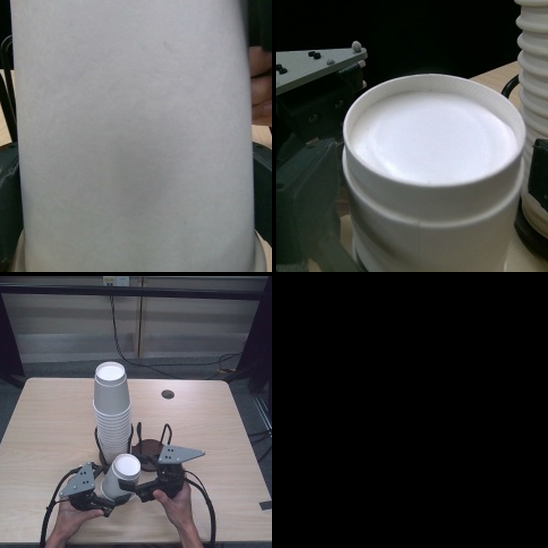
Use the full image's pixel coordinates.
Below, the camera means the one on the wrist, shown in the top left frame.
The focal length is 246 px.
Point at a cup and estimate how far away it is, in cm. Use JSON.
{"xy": [129, 136], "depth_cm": 5.6}
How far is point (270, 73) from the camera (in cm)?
14.3
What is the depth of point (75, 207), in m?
0.062
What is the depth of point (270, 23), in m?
0.050
